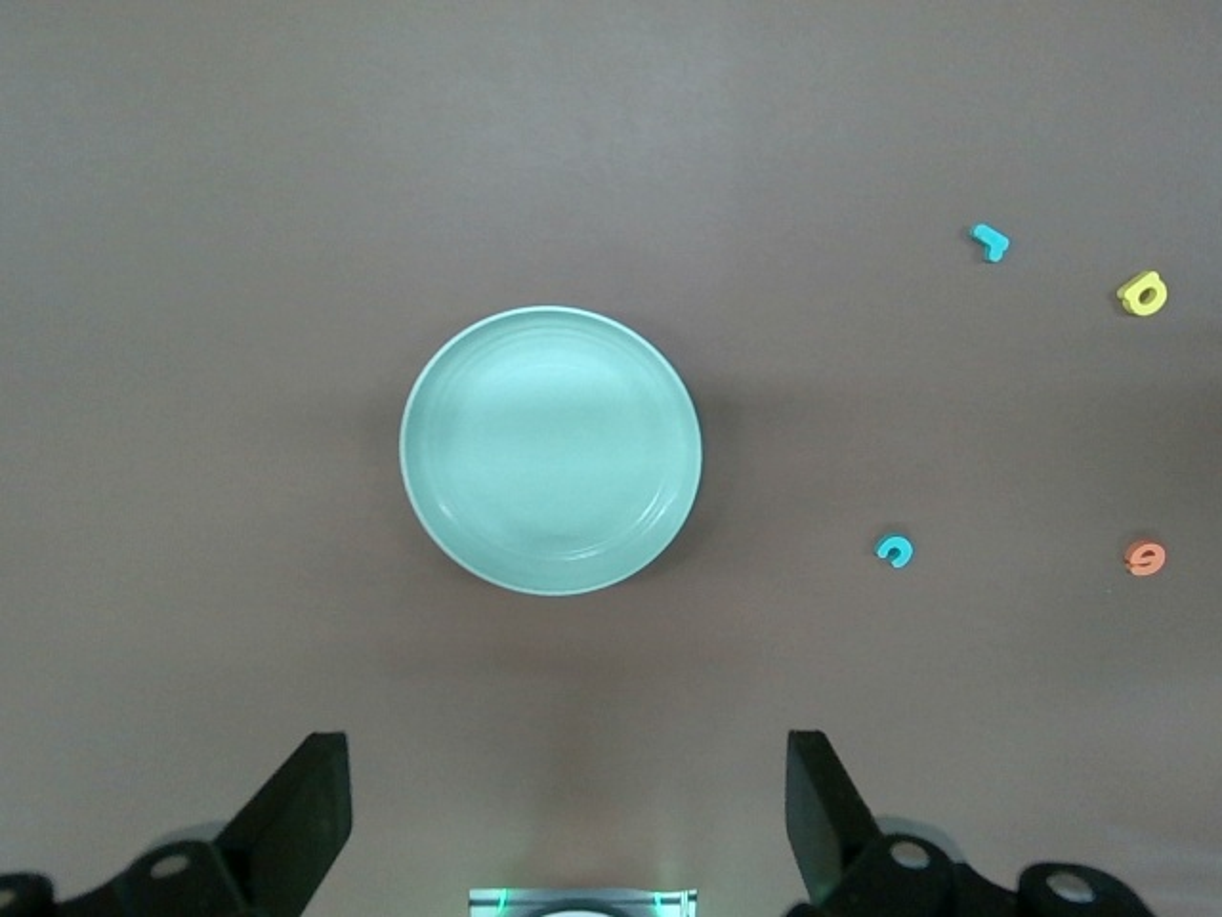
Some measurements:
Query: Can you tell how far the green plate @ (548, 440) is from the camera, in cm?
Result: 50.3
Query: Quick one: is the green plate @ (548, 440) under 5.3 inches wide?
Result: no
